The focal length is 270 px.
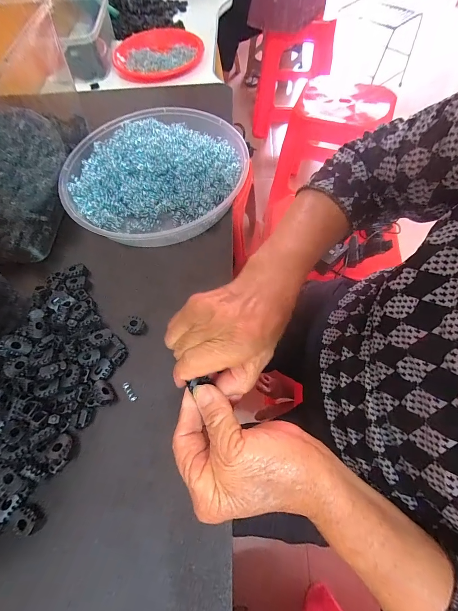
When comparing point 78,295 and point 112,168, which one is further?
point 112,168

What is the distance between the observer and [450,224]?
0.693ft

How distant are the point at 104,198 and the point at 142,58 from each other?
2.157 ft

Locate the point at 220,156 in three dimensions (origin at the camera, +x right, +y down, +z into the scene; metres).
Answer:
(-0.011, -0.191, 0.351)

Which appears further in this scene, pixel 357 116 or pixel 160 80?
pixel 357 116

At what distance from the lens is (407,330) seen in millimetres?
222

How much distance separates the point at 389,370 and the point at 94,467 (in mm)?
351

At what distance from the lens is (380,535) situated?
174mm

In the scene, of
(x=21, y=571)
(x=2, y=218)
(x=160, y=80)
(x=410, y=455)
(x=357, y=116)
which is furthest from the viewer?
(x=357, y=116)

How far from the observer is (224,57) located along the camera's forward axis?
1.501m

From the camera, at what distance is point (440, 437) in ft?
0.640

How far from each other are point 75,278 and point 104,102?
39.5cm

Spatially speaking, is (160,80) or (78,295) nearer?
(78,295)

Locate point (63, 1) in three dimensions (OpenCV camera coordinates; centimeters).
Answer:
(-48.4, -88.7, 79.8)

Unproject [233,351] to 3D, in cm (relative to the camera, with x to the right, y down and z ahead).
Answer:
(0.3, 3.1, 18.5)

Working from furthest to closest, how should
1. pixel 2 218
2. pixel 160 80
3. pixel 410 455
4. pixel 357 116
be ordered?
pixel 357 116 > pixel 160 80 > pixel 2 218 > pixel 410 455

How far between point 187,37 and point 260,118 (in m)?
0.835

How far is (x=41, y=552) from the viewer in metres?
0.272

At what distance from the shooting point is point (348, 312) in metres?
0.331

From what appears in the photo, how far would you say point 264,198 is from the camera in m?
1.447

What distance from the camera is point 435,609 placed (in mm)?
175

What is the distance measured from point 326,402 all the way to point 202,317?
19.8 centimetres

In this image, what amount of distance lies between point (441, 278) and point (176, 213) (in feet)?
0.935
